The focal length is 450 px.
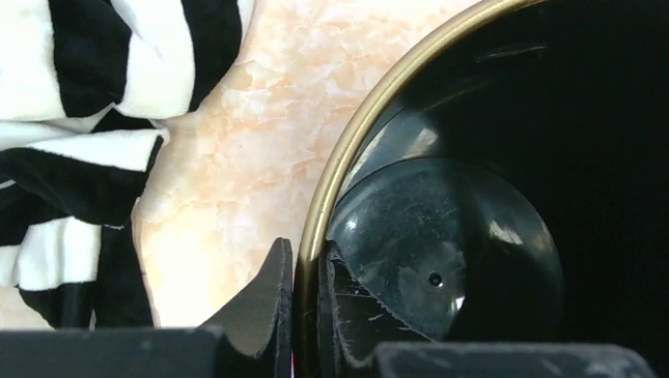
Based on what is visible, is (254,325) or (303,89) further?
(303,89)

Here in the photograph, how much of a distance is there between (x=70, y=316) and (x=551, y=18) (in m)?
0.386

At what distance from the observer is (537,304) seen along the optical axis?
0.256 m

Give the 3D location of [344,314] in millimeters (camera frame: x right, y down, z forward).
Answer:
(2, 25, 90)

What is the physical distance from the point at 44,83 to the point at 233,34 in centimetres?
15.5

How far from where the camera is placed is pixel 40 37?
0.983 ft

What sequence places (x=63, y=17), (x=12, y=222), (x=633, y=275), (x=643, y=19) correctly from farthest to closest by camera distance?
(x=12, y=222)
(x=63, y=17)
(x=633, y=275)
(x=643, y=19)

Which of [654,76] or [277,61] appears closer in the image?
[654,76]

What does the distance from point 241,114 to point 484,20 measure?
290mm

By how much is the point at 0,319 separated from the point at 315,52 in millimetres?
364

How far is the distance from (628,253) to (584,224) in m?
0.024

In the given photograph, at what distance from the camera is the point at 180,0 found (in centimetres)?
34.9

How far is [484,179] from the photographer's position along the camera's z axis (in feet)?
0.889

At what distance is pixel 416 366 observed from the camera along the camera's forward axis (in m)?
0.042

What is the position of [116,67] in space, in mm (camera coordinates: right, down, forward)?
(-160, -89, 319)

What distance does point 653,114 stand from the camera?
212mm

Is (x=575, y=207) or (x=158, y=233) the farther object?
(x=158, y=233)

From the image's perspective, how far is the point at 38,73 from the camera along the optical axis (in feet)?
0.995

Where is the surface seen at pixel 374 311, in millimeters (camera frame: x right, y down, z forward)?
(8, 25, 92)

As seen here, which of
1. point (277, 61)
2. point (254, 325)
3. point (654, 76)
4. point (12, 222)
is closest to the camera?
point (254, 325)

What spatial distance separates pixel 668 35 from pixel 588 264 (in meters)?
0.123

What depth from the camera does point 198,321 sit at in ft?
0.268

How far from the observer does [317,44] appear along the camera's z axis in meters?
0.417
